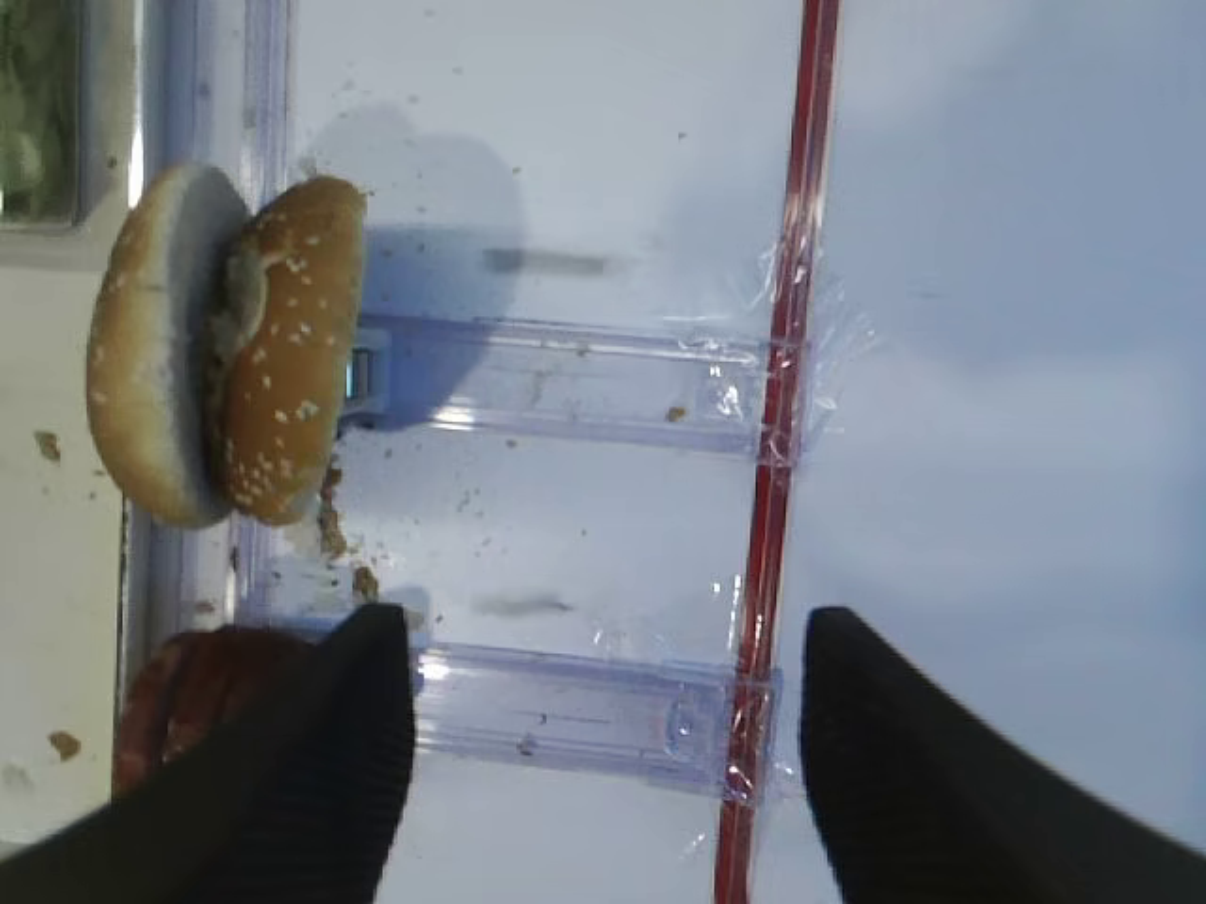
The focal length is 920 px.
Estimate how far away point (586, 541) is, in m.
0.292
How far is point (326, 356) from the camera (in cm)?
20.1
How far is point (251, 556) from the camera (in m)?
0.301
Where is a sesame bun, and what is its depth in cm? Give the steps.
Location: (161, 283)
Edge pixels: (152, 515), (175, 169)
Span in the image = sqrt((175 - 152)^2 + (515 - 169)^2) = 347 px
Real span ≈ 7.8 cm
Depth = focal length * real span / span in the image = 920 * 7.8 / 347 = 20.7 cm
